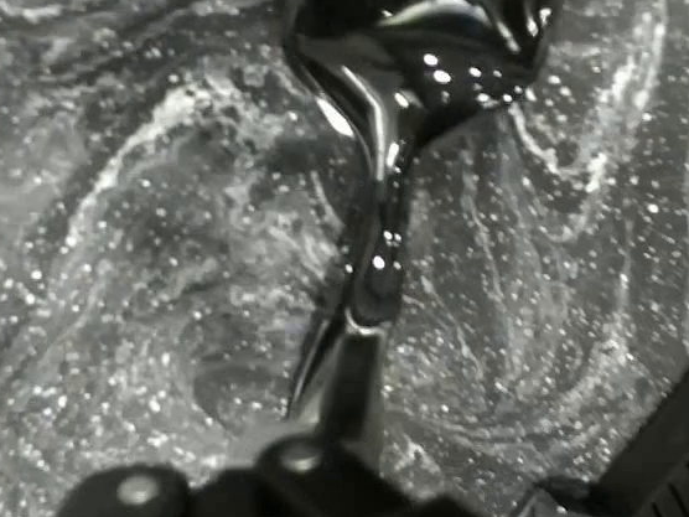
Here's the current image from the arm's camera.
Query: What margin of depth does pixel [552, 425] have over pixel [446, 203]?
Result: Approximately 5.3 cm.
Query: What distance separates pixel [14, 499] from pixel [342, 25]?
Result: Approximately 17.9 cm.
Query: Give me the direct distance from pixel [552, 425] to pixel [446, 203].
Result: Approximately 9.7 cm.
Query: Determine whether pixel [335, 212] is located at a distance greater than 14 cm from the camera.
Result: Yes.
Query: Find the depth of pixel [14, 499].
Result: Approximately 28.5 cm.
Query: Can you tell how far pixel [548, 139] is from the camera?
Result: Approximately 23.5 cm.
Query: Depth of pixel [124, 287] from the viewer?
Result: Approximately 24.8 cm.
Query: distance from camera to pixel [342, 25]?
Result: Approximately 19.9 cm.
